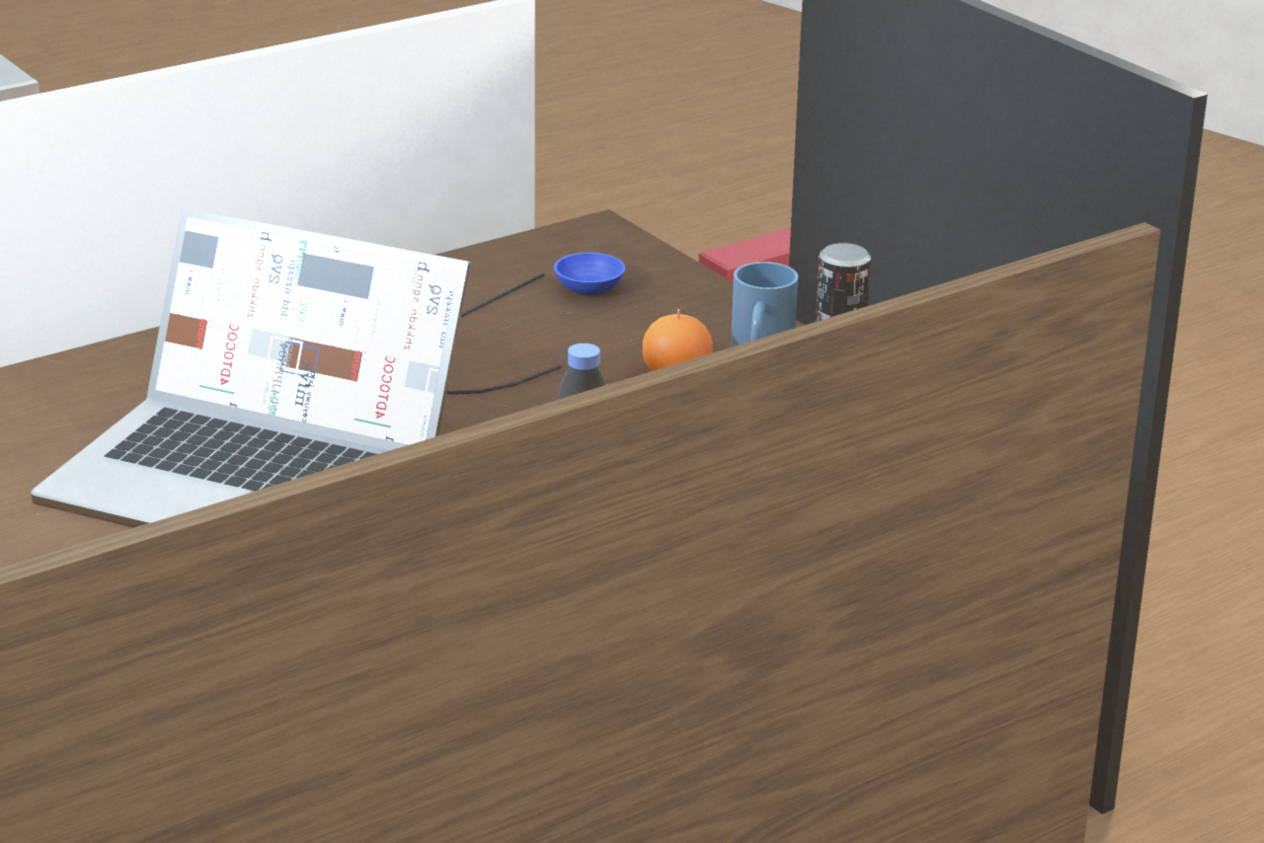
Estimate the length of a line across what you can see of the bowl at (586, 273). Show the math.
True size ~ 7.4 cm
Endpoints: (556, 273), (622, 273)
Size in pixels = 622 - 556 = 66 px
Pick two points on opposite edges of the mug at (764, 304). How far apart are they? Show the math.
True size ~ 6.5 cm
Endpoints: (733, 303), (796, 306)
Size in pixels = sqrt((796 - 733)**2 + (306 - 303)**2) = 63 px
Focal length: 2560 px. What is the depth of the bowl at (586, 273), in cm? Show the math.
Depth = focal length * true size / size in pixels = 2560 * 7.4 / 66 = 287.0 cm
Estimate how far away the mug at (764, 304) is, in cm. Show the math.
Depth = focal length * true size / size in pixels = 2560 * 6.5 / 63 = 264.1 cm
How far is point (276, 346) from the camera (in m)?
2.54
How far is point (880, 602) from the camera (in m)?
2.29
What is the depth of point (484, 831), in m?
2.12
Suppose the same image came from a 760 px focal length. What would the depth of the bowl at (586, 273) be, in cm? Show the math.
Depth = focal length * true size / size in pixels = 760 * 7.4 / 66 = 85.2 cm
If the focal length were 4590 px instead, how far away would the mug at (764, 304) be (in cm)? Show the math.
Depth = focal length * true size / size in pixels = 4590 * 6.5 / 63 = 473.6 cm
